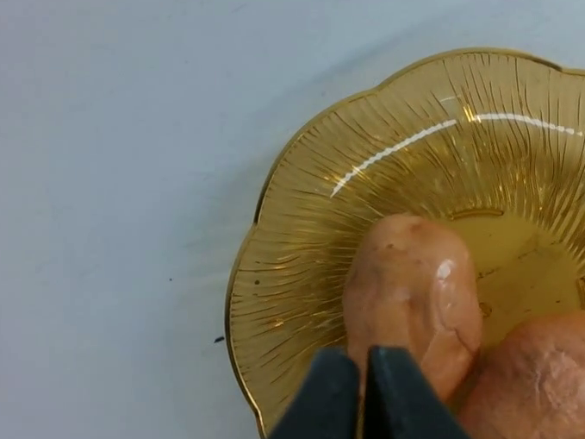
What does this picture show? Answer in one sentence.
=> It shows two brownish, potato-like items in a ridged amber dish on a pale surface, with dark gripper tips at the bottom edge.
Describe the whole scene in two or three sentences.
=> A see-through amber dish with a scalloped rim and fine ridges sits on a pale, plain surface. Two rounded, orange-brown lumps that look like potatoes rest in it. The blurry dark tips of a gripper poke in at the bottom edge.
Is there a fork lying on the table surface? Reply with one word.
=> No
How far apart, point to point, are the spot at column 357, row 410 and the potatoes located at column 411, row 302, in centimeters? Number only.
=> 23.7
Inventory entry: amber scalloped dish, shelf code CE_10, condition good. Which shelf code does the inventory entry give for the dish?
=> The shelf code is CE_10.
